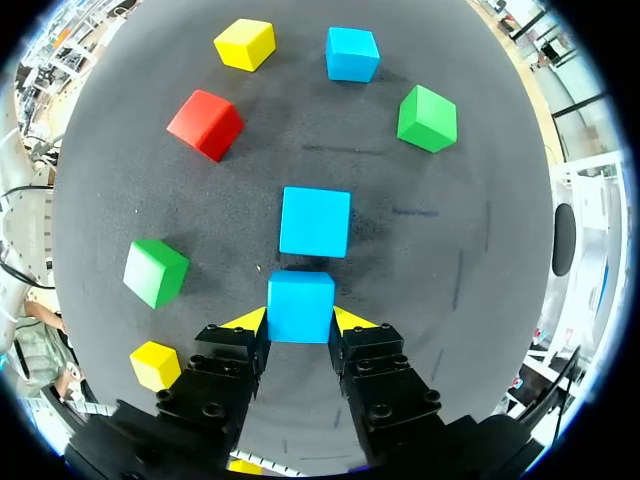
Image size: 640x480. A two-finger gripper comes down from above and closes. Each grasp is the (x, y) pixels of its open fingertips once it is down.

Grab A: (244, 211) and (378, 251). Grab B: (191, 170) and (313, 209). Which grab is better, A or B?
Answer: A

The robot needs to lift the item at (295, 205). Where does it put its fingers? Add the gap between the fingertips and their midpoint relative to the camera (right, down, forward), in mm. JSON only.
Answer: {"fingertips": [[265, 221], [360, 225]], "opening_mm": 53, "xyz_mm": [4, -5, 114]}

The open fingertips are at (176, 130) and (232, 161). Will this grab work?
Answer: Yes

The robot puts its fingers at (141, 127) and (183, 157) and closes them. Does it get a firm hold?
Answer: No

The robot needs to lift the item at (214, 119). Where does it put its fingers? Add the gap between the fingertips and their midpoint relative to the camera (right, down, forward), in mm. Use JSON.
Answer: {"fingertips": [[186, 173], [237, 93]], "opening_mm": 62, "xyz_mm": [-60, -64, 112]}

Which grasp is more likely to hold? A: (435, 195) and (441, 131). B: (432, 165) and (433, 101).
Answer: B

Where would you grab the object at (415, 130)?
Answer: [[372, 92], [463, 153]]

